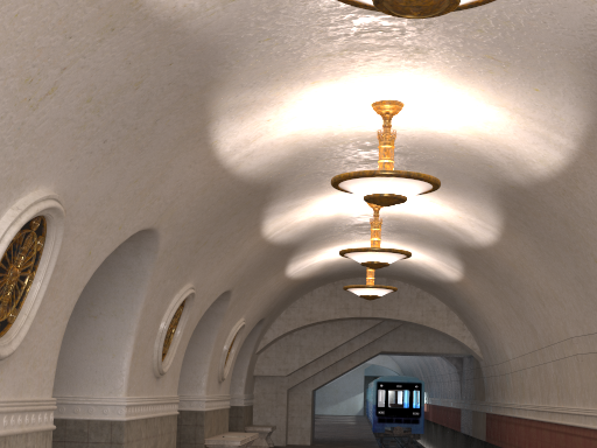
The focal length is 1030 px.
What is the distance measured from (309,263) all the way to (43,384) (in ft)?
37.2

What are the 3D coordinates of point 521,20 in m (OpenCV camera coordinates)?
(1.52, -1.38, 7.12)

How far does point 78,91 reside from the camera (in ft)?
21.0

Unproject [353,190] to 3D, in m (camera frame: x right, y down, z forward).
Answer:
(0.51, -0.30, 9.47)

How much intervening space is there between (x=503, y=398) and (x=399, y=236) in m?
5.77

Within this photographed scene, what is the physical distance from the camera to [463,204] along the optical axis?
13.4 meters

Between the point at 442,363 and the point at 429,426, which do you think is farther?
the point at 429,426

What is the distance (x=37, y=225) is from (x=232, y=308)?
10162mm

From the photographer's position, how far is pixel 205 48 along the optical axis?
7145 mm

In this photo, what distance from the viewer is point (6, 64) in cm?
548

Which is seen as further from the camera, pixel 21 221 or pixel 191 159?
pixel 191 159

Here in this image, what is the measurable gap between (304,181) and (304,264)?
688 cm

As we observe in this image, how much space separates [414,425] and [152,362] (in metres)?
31.9

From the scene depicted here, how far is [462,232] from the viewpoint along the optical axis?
15.2 metres

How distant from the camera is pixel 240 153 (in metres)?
10.0

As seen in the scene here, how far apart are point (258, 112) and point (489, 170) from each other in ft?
10.8

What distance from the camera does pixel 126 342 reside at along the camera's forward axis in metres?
11.2

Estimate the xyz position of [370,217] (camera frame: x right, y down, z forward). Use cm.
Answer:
(109, -9, 1575)

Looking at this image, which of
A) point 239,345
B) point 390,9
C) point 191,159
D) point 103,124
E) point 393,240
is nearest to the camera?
point 390,9

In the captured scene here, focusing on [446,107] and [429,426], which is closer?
[446,107]

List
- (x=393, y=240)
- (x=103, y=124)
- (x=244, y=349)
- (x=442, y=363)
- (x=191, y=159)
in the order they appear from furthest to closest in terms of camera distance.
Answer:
(x=442, y=363) > (x=244, y=349) > (x=393, y=240) > (x=191, y=159) > (x=103, y=124)

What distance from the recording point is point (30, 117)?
241 inches

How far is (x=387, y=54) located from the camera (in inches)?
324
